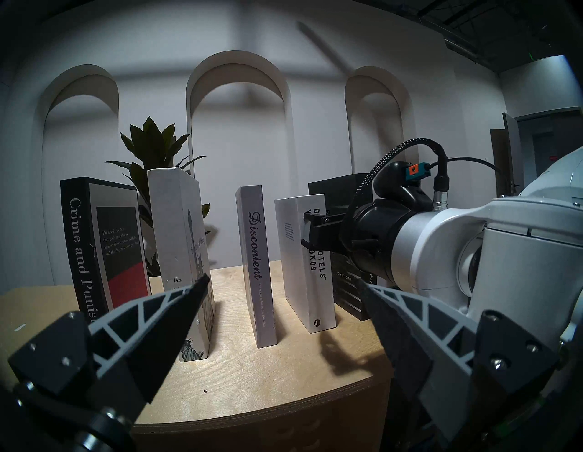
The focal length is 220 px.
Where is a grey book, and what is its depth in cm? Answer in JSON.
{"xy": [249, 196], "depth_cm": 29.9}
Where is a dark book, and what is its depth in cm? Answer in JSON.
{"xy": [106, 255], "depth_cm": 27.9}
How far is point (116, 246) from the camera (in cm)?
31.1
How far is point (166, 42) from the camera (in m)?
1.41
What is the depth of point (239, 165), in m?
1.80
